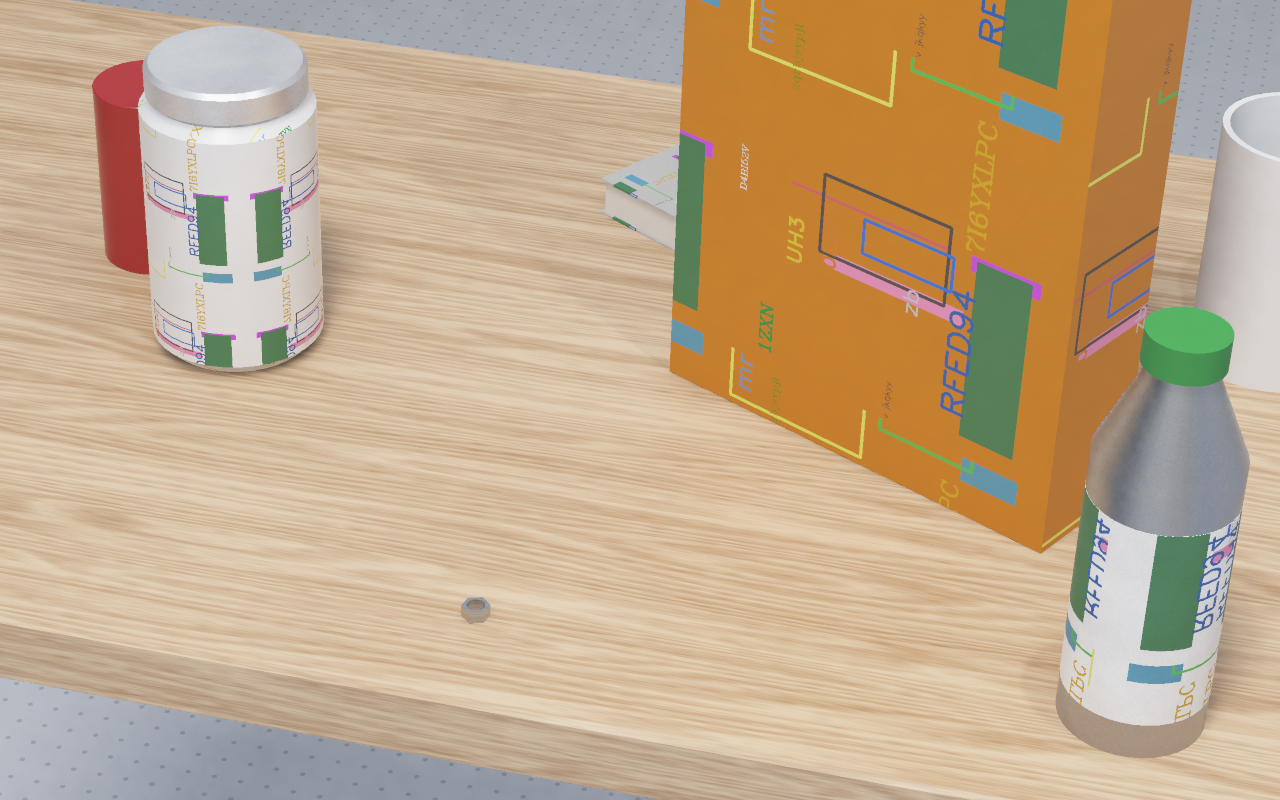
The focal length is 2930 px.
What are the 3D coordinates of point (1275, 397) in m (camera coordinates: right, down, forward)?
(0.271, -0.001, 1.251)

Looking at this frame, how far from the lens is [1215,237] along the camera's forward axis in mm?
1240

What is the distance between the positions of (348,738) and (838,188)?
28.5cm

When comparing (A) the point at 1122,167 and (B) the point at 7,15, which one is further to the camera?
(B) the point at 7,15

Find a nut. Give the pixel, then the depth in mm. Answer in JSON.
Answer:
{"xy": [473, 606], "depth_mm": 1106}

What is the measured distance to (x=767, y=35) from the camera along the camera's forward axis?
113.6cm

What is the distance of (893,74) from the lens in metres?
1.100

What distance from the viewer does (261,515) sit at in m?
1.154

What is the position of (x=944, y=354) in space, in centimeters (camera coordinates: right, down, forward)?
(11.9, -1.8, 114.0)

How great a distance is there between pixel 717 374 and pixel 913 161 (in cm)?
16.2

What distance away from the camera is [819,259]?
116.5 centimetres

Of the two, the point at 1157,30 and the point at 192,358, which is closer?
the point at 1157,30

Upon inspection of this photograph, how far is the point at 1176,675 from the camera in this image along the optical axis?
1.027m

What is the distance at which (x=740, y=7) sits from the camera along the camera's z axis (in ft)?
3.738

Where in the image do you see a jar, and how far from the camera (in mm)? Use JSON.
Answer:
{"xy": [231, 197], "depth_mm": 1190}

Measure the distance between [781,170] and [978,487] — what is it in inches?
5.81

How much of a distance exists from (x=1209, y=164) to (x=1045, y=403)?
35.5 cm

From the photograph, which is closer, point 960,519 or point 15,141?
point 960,519

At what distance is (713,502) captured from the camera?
117.2cm
